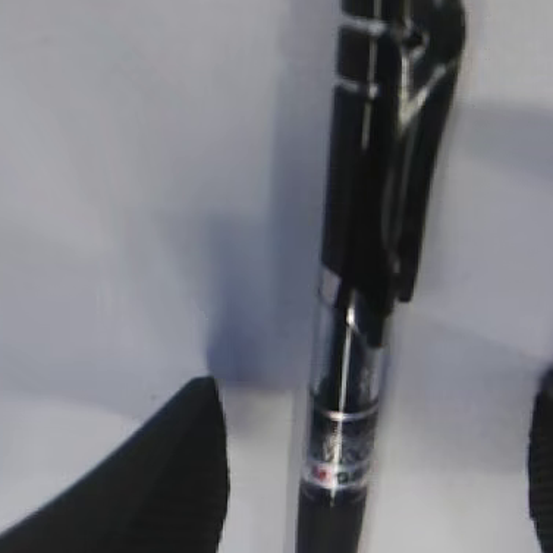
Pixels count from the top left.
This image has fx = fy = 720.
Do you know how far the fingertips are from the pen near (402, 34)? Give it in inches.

2.4 in.

